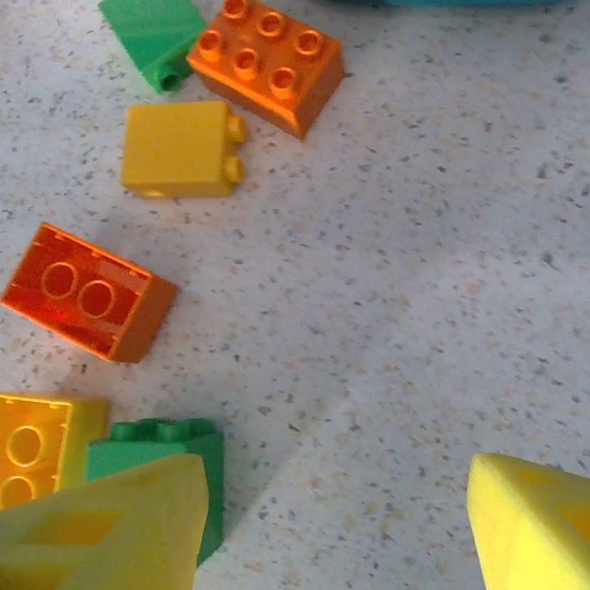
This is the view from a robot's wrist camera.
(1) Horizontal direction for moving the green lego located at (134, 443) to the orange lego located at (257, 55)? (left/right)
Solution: right
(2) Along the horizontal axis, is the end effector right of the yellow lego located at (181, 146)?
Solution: Yes.
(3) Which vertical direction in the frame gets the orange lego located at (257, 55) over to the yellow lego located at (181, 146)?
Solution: down
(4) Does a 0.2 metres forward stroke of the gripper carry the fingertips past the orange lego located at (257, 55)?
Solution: Yes.
